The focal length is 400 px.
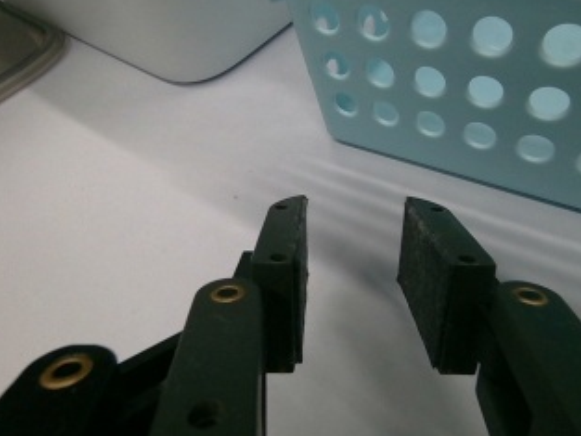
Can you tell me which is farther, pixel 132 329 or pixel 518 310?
pixel 132 329

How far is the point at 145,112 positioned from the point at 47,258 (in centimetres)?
8.4

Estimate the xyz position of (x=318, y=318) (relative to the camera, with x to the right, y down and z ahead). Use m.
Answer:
(0.008, 0.029, 0.118)

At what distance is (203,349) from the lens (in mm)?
59

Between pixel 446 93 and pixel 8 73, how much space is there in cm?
26.3

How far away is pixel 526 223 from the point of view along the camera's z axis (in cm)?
11.6

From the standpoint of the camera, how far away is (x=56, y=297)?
0.15 meters

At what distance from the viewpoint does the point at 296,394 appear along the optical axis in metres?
0.11

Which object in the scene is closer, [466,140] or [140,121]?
[466,140]

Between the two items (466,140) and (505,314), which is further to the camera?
(466,140)

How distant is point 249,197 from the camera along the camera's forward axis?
15.4 centimetres

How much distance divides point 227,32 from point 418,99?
0.11m

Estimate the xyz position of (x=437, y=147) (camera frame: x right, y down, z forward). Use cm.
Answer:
(4.7, -2.2, 12.5)

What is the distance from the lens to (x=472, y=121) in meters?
0.11

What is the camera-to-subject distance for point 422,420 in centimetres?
9.6

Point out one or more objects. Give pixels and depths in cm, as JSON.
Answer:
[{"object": "blue basket", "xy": [522, 86], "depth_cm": 9.2}]

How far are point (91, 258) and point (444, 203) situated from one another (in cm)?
13.0

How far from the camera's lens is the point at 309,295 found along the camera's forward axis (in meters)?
0.12
